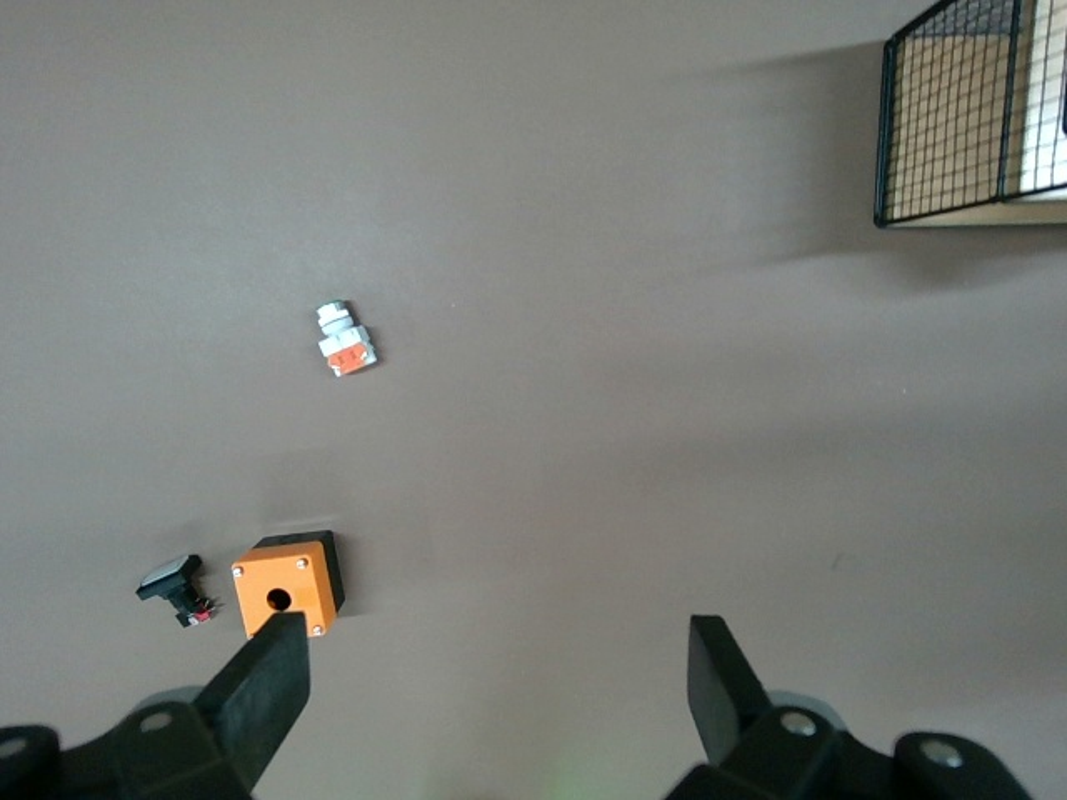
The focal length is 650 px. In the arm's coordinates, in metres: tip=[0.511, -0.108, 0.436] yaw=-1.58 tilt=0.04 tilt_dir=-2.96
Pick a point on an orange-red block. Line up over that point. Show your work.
Orange-red block: at (344, 337)
Spot straight below the gripper: (524, 413)
Offset right in the picture: about -0.155 m
Offset up in the picture: about 0.074 m
Picture right, in the arm's axes = (cos(yaw), sin(yaw)) = (cos(-1.58), sin(-1.58)) = (-0.009, -1.000)
Picture up, in the arm's axes = (-sin(yaw), cos(yaw)) = (1.000, -0.009)
Move = offset right * picture right + offset up * picture up = -0.155 * (-0.009, -1.000) + 0.074 * (1.000, -0.009) = (0.075, 0.154) m
Target = tip + move = (0.511, -0.108) + (0.075, 0.154) = (0.586, 0.046) m
Length of the move = sqrt(0.075^2 + 0.154^2) = 0.171 m
Lined up already (within 0.02 m)? 0.171 >= 0.02, so no
